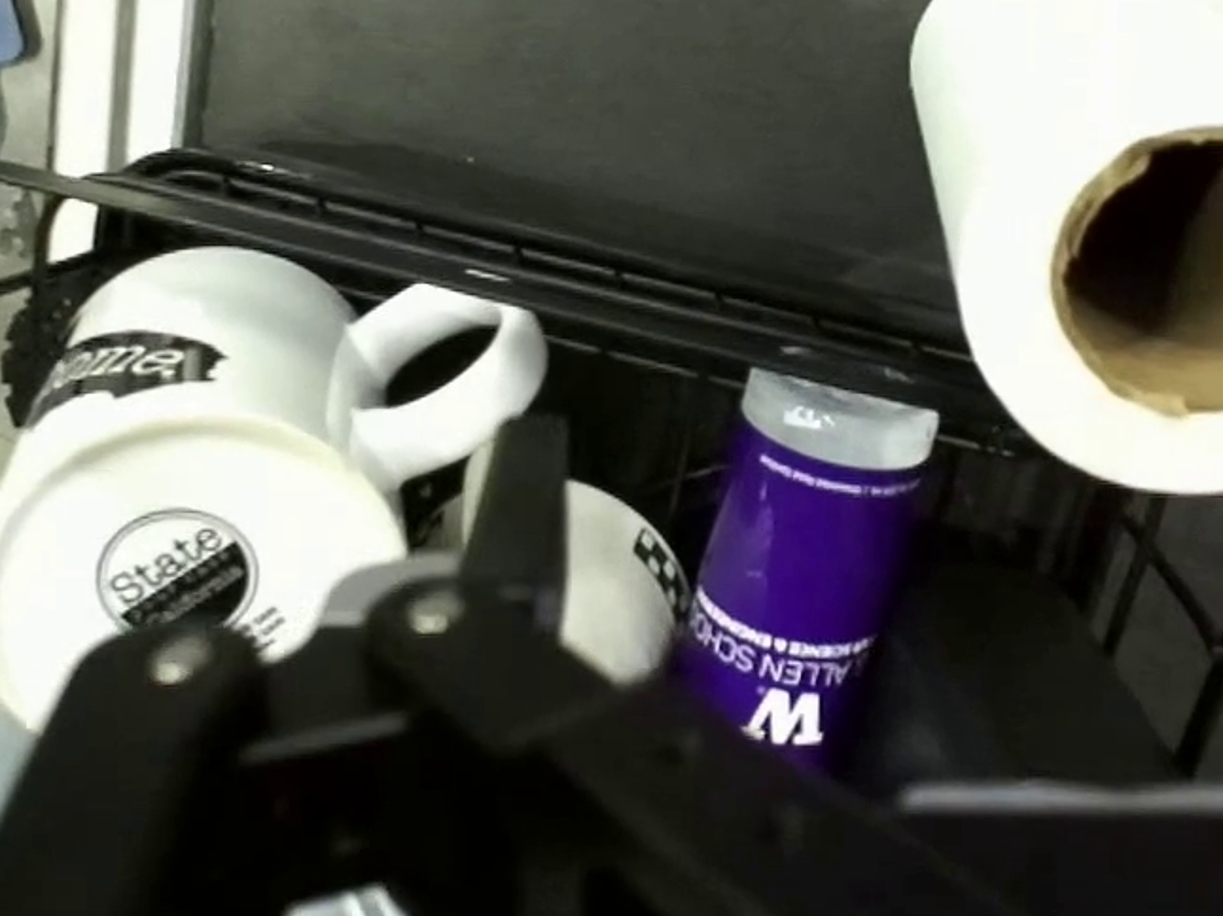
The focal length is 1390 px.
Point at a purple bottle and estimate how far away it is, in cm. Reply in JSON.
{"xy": [832, 445], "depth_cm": 32.7}
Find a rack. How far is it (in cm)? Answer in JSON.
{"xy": [655, 407], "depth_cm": 39.6}
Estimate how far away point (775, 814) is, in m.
0.08
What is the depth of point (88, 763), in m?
0.09
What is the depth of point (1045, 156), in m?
0.19
